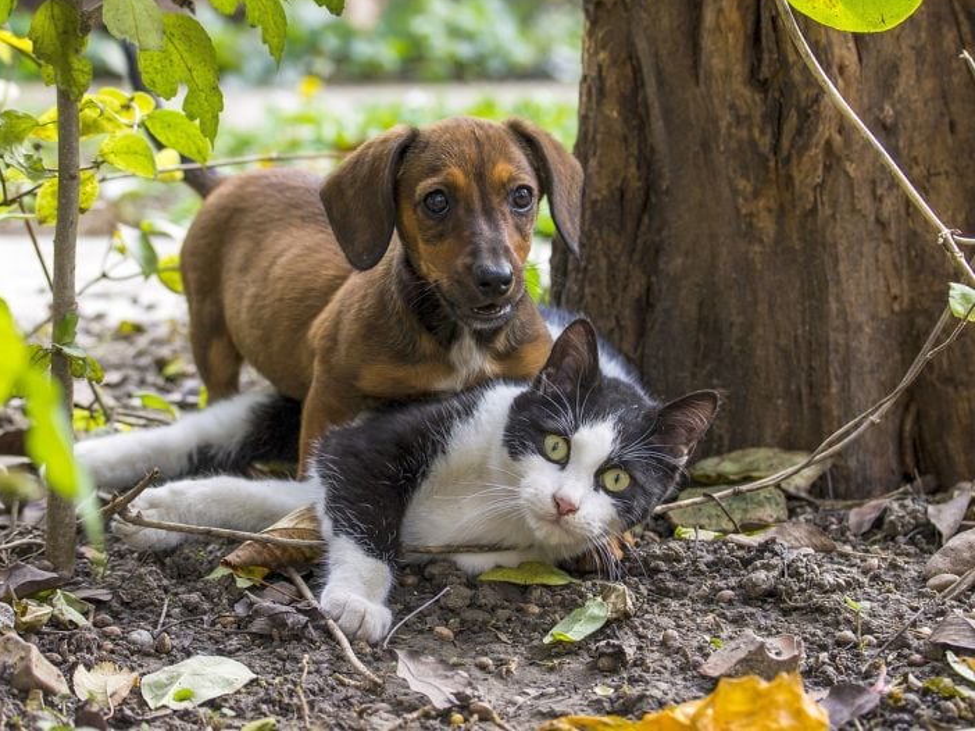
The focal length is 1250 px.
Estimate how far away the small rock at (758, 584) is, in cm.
302.1
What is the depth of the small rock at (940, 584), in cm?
307.6
